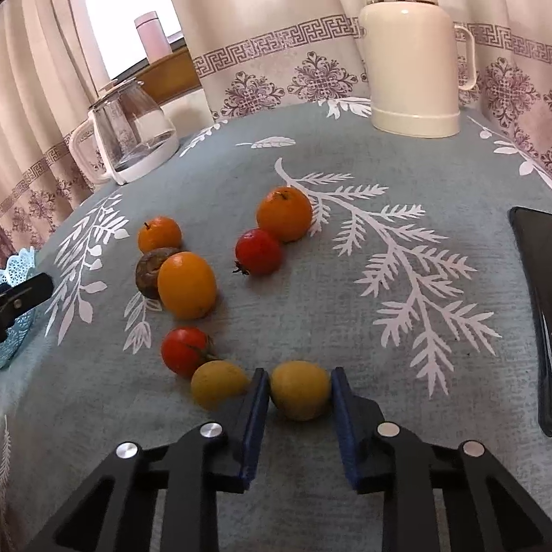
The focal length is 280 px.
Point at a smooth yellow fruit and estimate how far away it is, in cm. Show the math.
Location: (300, 389)
Edge pixels: (300, 360), (300, 422)
Size in pixels = 422 - 360 = 62 px
Physical size ≈ 2.6 cm
Distance = focal length · physical size / size in pixels = 280 · 2.6 / 62 = 11.7 cm
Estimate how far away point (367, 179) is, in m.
0.227
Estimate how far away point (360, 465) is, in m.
0.066
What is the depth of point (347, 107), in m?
0.380
